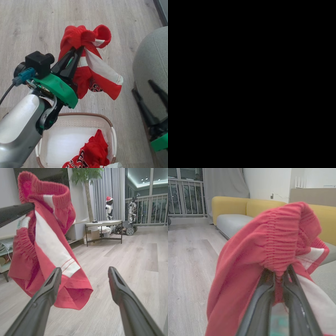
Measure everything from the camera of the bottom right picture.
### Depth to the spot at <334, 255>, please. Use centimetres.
Approximately 98 cm

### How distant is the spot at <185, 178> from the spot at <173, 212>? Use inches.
Approximately 33 in

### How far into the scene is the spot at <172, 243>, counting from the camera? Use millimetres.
Approximately 2242 mm

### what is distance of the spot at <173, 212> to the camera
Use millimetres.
Approximately 3645 mm

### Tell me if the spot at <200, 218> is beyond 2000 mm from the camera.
Yes

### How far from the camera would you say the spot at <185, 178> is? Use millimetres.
Approximately 3522 mm

